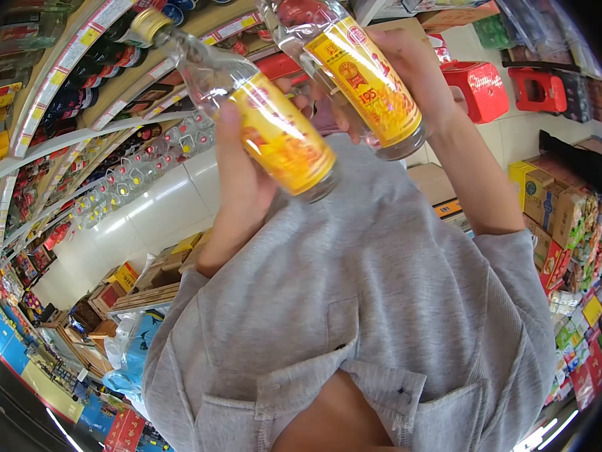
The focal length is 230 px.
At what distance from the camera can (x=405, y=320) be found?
0.159 metres

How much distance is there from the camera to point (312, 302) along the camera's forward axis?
0.186m

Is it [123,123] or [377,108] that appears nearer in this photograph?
[377,108]

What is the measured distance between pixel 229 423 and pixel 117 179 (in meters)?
1.763

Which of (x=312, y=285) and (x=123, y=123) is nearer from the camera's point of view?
(x=312, y=285)

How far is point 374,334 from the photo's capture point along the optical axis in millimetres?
151

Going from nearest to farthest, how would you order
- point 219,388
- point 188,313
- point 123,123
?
point 219,388 → point 188,313 → point 123,123

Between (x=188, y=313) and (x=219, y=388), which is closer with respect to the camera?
(x=219, y=388)

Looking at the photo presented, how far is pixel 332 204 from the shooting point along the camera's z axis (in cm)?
29.1

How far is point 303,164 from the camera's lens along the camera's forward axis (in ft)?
0.656

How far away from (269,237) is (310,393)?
167 millimetres

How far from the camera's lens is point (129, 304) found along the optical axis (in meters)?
1.120

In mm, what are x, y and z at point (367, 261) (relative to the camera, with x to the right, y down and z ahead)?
(63, 33, 211)

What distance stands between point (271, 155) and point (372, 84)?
4.07 inches

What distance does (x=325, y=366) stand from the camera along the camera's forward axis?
13.3 cm

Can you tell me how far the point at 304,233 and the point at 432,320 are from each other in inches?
6.43

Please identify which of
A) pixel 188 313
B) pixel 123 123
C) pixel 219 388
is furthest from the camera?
pixel 123 123

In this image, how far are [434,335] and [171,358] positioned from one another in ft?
0.750

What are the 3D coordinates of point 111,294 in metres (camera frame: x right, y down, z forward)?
(-1.809, 0.654, 1.616)

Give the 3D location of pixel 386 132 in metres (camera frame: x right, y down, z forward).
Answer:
(0.072, -0.077, 0.174)

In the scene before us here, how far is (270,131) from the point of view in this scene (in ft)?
0.584

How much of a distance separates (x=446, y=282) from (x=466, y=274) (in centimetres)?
3.3

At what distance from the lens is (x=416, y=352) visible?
13.7 cm
